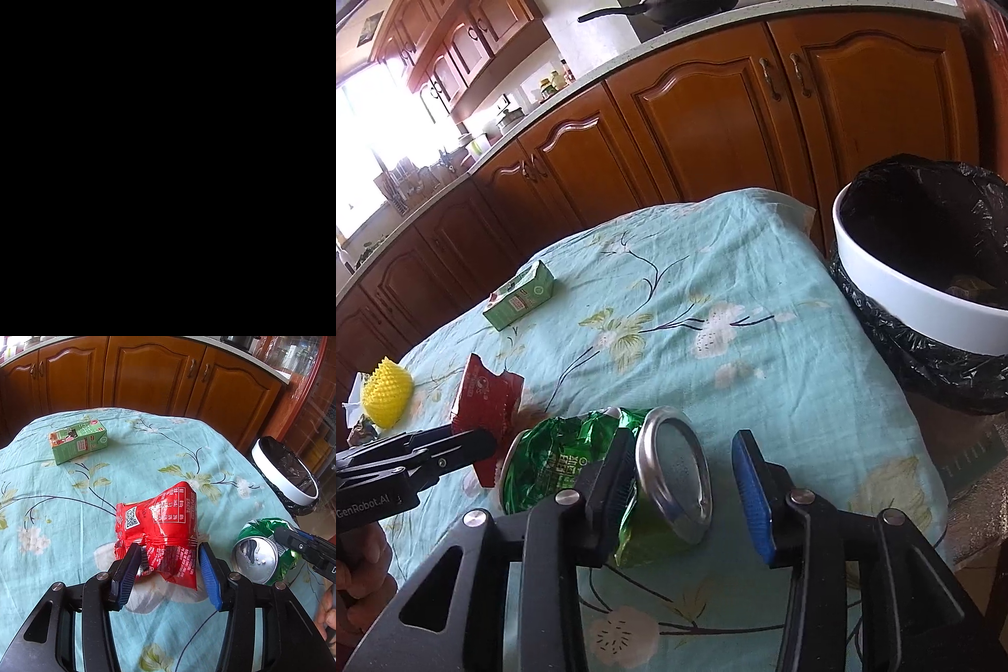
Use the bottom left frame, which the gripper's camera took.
Let me know the depth of the red snack wrapper at pixel (157, 527). (Unit: inches)
4.2

I need to know: is the green carton at pixel (79, 441) over 4.3 inches from the camera?
Yes

How much farther off is pixel (242, 484) than pixel (279, 586)? (Unit: inches)
6.7

In terms of distance to the camera, which is greater: pixel (63, 484) or pixel (211, 414)?
pixel (211, 414)

